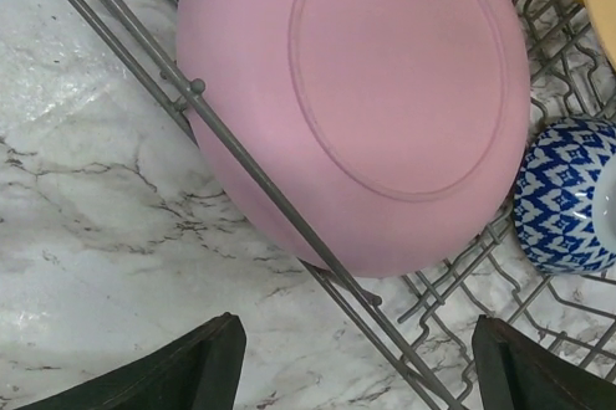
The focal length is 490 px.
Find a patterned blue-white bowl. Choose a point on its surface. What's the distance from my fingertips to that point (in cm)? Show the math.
Where the fingertips would meet: pixel (357, 328), depth ≈ 14.9 cm
Patterned blue-white bowl: pixel (588, 193), depth ≈ 30.3 cm
Ahead = object depth − fingertip depth = 30.3 − 14.9 = 15.4 cm
Right of the fingertips ≈ 13.6 cm
Down from the fingertips ≈ -6.5 cm
Straight-line distance = √(ahead² + right² + down²) = √(15.4² + 13.6² + (-6.5)²) = 21.5 cm
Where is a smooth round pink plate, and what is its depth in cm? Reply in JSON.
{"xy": [376, 100], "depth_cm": 21.8}
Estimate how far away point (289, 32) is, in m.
0.195
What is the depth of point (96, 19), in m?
0.194
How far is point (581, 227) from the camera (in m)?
0.309
